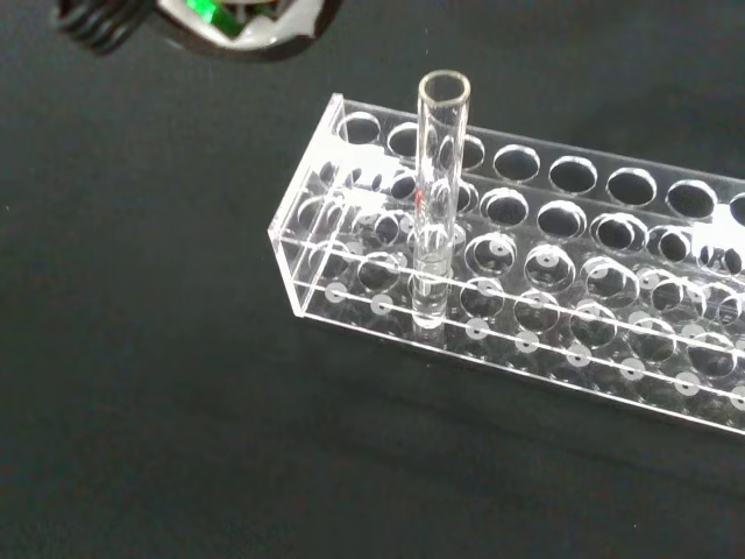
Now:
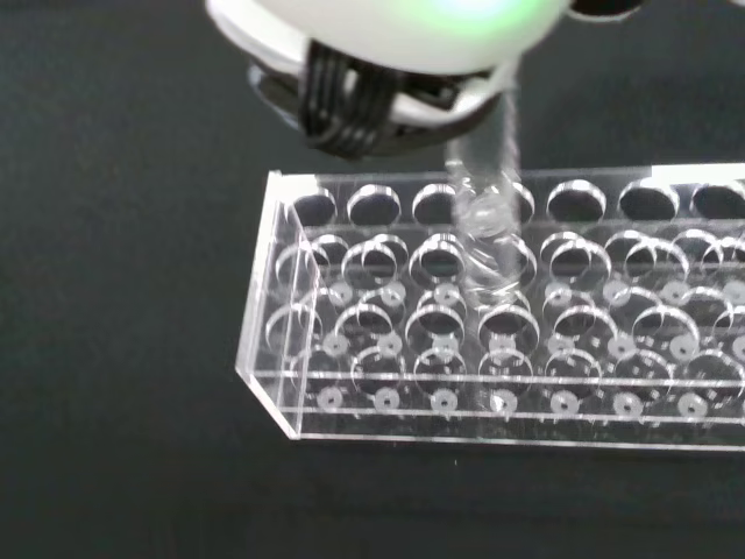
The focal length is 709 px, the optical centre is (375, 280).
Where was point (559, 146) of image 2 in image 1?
[588, 136]
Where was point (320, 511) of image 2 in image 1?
[307, 377]
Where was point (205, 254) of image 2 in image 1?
[264, 156]
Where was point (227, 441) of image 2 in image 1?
[245, 307]
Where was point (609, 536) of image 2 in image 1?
[536, 451]
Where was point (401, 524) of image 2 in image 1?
[369, 402]
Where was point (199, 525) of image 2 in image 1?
[207, 364]
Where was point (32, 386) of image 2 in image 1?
[98, 226]
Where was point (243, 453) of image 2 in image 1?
[256, 318]
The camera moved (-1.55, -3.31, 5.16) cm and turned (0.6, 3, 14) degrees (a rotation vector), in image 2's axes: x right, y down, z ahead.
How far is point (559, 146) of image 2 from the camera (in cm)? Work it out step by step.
In image 1: (588, 136)
Lens distortion: small
Corrected for the turn = (588, 136) rotated by (-0.6, -3, -14) degrees = (509, 103)
Parallax in x = 509 − 559 = -50 px
Pixels from centre = 509 − 375 = 134 px
Depth = (focal length × move right − pixels from centre × move ahead) ÷ parallax = (709 × (-1.55) − 134 × 5.16) ÷ (-50) = (-1098.95 − 691.44) ÷ (-50) = -1790.39 ÷ (-50) = 35.8 cm
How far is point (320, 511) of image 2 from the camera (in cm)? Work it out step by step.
In image 1: (307, 377)
Lens distortion: small
Corrected for the turn = (307, 377) rotated by (-0.6, -3, -14) degrees = (296, 403)
Parallax in y = 403 − 511 = -108 px
Pixels from centre = 403 − 280 = 123 px
Depth = (focal length × move down − pixels from centre × move ahead) ÷ parallax = (709 × (-3.31) − 123 × 5.16) ÷ (-108) = (-2346.79 − 634.68) ÷ (-108) = -2981.47 ÷ (-108) = 27.6 cm
